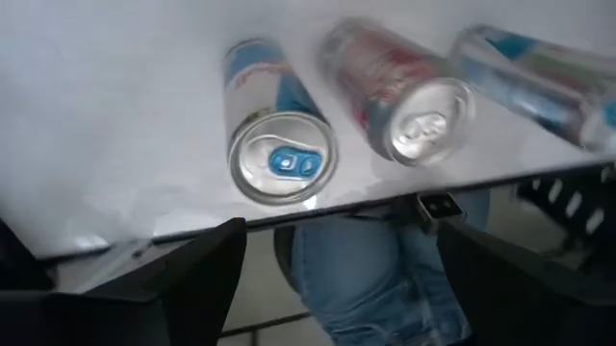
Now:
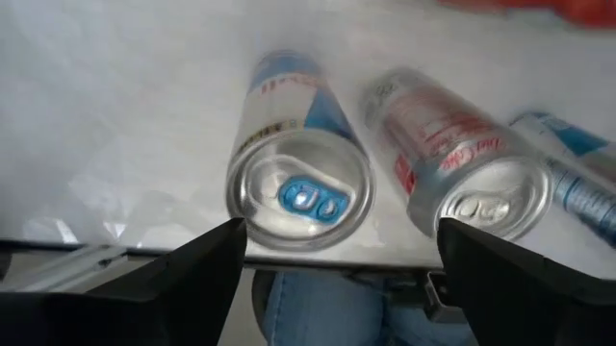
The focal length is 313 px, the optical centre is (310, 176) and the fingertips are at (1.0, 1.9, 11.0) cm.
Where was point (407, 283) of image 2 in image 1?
[401, 208]
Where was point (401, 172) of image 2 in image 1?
[356, 113]
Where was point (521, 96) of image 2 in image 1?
[460, 17]
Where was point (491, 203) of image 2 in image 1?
[429, 120]
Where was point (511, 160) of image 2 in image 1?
[436, 82]
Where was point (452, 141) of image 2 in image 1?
[387, 78]
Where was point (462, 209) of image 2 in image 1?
[408, 130]
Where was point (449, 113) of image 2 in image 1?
[384, 54]
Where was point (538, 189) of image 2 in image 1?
[465, 100]
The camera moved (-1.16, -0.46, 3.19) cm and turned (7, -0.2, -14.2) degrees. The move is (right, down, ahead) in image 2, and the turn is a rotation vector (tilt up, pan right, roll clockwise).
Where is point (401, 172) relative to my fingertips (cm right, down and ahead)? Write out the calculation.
Same point in image 1: (356, 113)
Lens distortion: small
With the camera's turn undone = (356, 113) rotated by (-7, 0.2, 14.2) degrees = (366, 165)
Shift in x = 366 - 401 = -35 px
Pixels from centre = 366 - 310 = 56 px
Depth = (focal length · move right - pixels from centre · move ahead) / shift = (313 · (-1.16) - 56 · 3.19) / (-35) = (-363.08 - 178.64) / (-35) = -541.72 / (-35) = 15.5 cm
Right of the camera = (x - centre x) · depth / focal length = (401 - 310) · 15.5 / 313 = 4.5 cm
Down from the camera = (y - centre y) · depth / focal length = (172 - 176) · 15.5 / 313 = -0.2 cm
Offset = (right, down, depth) - fingertips = (4.5, -0.2, 15.5) - (1.0, 1.9, 11.0) = (3.5, -2.1, 4.5) cm
Between the fingers? no
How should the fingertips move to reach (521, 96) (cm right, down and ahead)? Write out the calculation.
Same point in image 1: (460, 17)
Lens distortion: small
With the camera's turn undone = (460, 17) rotated by (-7, 0.2, 14.2) degrees = (483, 101)
Shift in x = 483 - 521 = -38 px
Pixels from centre = 483 - 310 = 173 px
Depth = (focal length · move right - pixels from centre · move ahead) / shift = (313 · (-1.16) - 173 · 3.19) / (-38) = (-363.08 - 551.87) / (-38) = -914.95 / (-38) = 24.1 cm
Right of the camera ≈ 16.4 cm
Down from the camera ≈ -6.2 cm
Offset = (right, down, depth) - fingertips = (16.4, -6.2, 24.1) - (1.0, 1.9, 11.0) = (15.4, -8.1, 13.1) cm
Between the fingers? no
